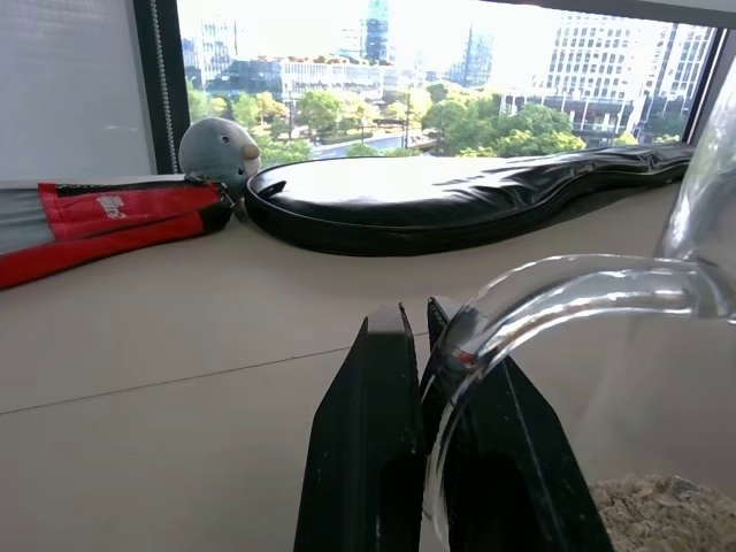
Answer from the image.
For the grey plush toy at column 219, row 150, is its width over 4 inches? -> No.
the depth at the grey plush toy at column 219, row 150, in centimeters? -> 36.8 centimeters.
